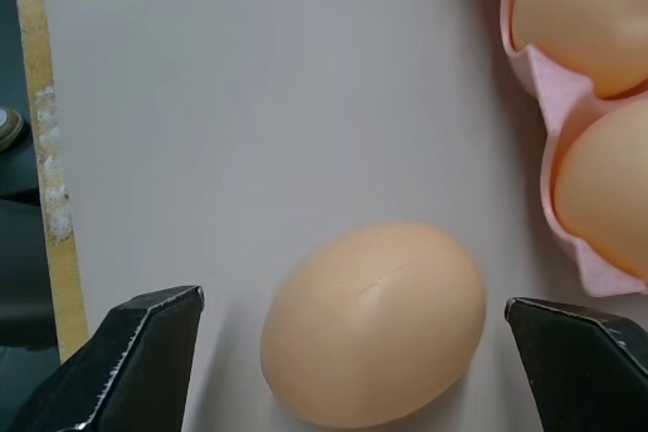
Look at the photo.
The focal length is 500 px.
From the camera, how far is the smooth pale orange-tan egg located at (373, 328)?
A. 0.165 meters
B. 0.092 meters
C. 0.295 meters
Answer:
B
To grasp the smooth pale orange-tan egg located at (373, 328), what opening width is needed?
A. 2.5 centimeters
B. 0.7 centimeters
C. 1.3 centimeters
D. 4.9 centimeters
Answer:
D
